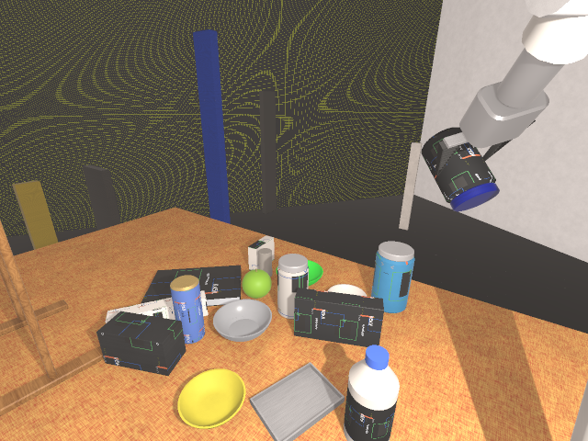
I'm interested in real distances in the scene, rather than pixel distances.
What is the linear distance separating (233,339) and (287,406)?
161mm

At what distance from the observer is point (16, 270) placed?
446 millimetres

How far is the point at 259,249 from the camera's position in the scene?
0.855m

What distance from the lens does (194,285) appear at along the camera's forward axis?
573 mm

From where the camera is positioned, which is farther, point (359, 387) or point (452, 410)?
point (452, 410)

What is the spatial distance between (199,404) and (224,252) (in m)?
0.541

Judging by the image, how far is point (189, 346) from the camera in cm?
60.4

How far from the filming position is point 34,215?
1.902 m

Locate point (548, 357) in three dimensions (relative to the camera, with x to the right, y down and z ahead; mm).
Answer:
(495, 268, 588)

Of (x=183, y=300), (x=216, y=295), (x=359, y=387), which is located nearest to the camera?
(x=359, y=387)

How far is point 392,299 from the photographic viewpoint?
2.253 ft

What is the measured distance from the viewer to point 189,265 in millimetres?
905

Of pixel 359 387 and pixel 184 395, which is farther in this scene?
pixel 184 395

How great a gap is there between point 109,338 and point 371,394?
1.479 feet

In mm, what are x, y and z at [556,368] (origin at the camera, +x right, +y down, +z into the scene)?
(490, 277, 564)

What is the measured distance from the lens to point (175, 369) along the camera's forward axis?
0.552 metres

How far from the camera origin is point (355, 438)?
0.422m

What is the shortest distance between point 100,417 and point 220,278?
14.95 inches

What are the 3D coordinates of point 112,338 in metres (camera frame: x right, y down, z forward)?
(-0.320, 0.208, 0.533)

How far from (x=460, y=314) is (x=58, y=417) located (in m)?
0.796

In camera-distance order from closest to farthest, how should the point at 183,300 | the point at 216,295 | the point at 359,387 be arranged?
the point at 359,387 < the point at 183,300 < the point at 216,295

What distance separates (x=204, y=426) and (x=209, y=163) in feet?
5.816
